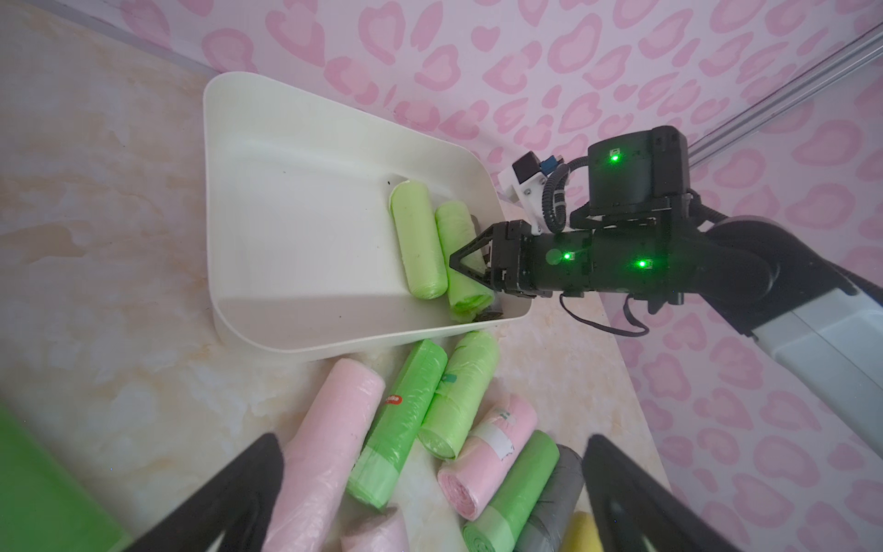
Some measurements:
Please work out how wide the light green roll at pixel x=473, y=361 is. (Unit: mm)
I'd estimate 48 mm.

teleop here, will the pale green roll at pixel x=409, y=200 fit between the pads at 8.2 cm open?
yes

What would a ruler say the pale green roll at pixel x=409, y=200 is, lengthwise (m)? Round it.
That's around 0.15 m.

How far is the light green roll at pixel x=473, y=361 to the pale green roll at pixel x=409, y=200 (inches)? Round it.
They're about 8 in apart.

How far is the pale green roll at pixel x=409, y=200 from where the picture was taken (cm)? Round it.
It's roughly 39 cm from the lens.

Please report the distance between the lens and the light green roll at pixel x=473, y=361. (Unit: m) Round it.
Roughly 0.35 m from the viewpoint.

